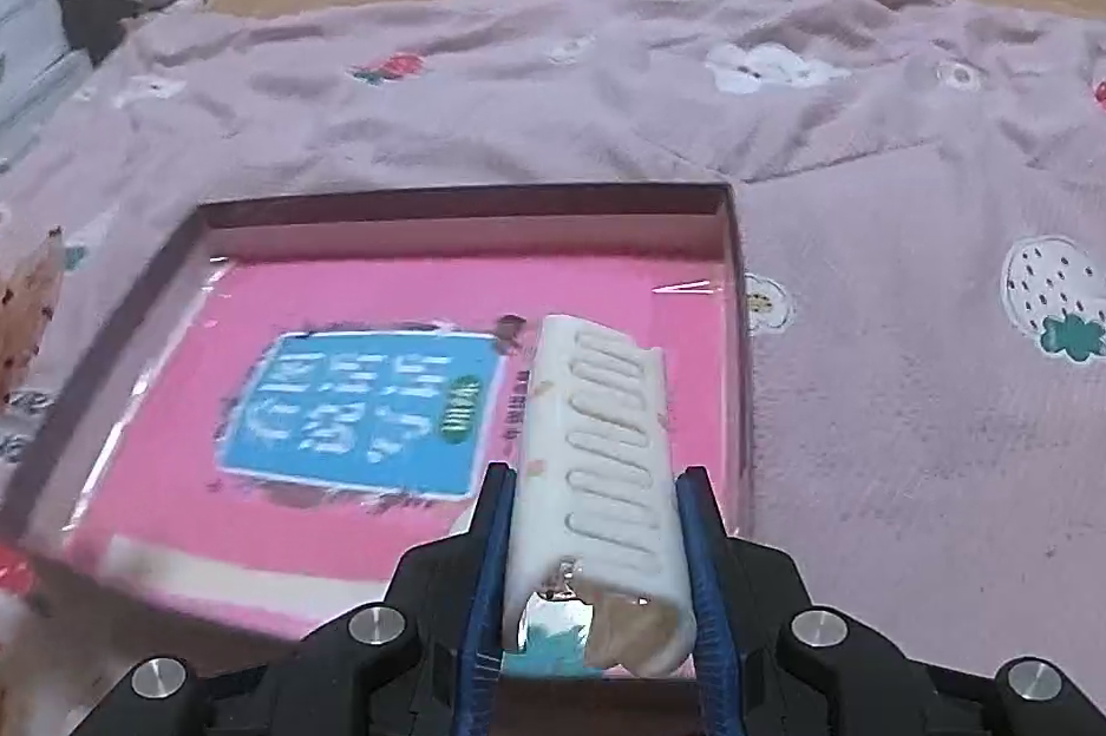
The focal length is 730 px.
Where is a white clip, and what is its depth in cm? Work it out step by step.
Position in the image: (602, 468)
Opposite edges: (516, 488), (675, 502)
Span in the image = √((675 - 516)² + (502 - 488)²) = 160 px
Real span ≈ 2.4 cm
Distance from the camera = focal length × real span / span in the image = 730 × 2.4 / 160 = 10.9 cm
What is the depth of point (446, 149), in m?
0.423
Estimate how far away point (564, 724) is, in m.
0.199
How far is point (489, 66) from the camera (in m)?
0.505
